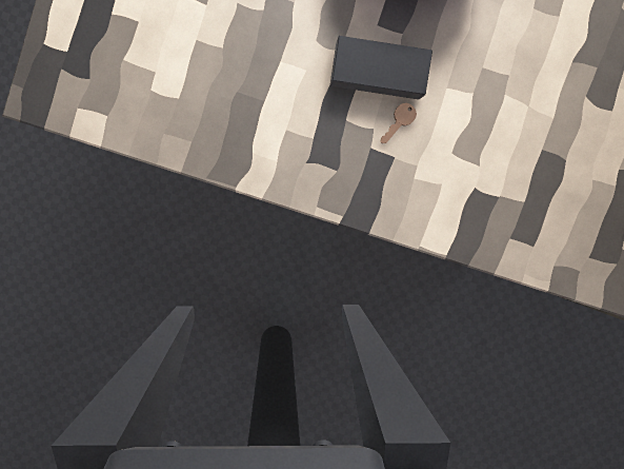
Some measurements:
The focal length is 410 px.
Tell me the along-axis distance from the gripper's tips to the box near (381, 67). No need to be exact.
Roughly 0.25 m.
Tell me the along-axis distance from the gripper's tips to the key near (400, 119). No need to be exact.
Roughly 0.25 m.
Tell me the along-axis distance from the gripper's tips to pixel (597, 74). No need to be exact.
Roughly 0.27 m.
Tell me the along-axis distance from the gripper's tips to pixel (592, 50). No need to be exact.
Roughly 0.28 m.
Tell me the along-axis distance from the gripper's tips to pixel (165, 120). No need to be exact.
Roughly 0.25 m.
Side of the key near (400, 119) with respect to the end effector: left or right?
That's right.
